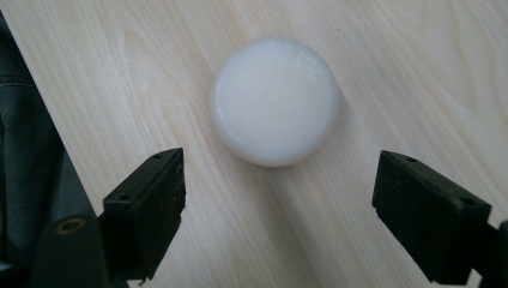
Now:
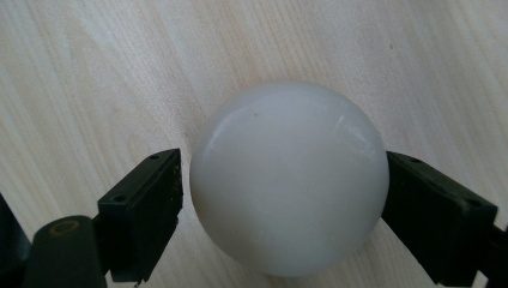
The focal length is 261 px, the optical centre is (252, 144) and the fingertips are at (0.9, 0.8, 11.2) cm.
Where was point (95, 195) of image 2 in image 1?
[140, 157]
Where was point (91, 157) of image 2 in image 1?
[135, 118]
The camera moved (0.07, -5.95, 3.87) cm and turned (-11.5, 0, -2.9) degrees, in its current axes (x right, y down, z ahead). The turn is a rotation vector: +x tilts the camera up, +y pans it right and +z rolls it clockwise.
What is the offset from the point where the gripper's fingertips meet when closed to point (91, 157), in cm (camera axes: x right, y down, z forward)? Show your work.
Same point in image 1: (135, 118)
Lens distortion: small
With the camera's turn undone = (135, 118) rotated by (11.5, 0, 2.9) degrees = (133, 57)
Disparity in y = 57 - 157 = -100 px
Pixels from centre = 57 - 144 = -87 px
Depth = (focal length * move down - pixels from centre * move ahead) / disparity = (261 * (-5.95) - (-87) * 3.87) / (-100) = (-1552.95 - (-336.69)) / (-100) = -1216.26 / (-100) = 12.2 cm
Right of the camera = (x - centre x) * depth / focal length = (91 - 252) * 12.2 / 261 = -7.5 cm
Down from the camera = (y - centre y) * depth / focal length = (157 - 144) * 12.2 / 261 = 0.6 cm
Offset = (right, down, depth) - fingertips = (-7.5, 0.6, 12.2) - (0.9, 0.8, 11.2) = (-8.4, -0.2, 1.0) cm
Between the fingers? no
